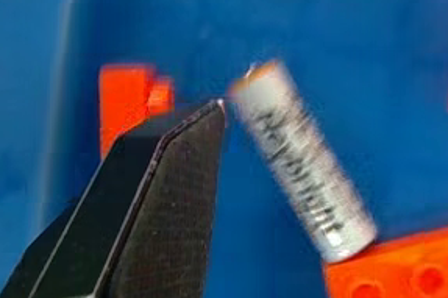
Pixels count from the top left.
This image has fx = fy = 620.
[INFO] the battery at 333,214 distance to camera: 128 mm
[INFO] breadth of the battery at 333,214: 13 mm
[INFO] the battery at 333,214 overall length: 44 mm
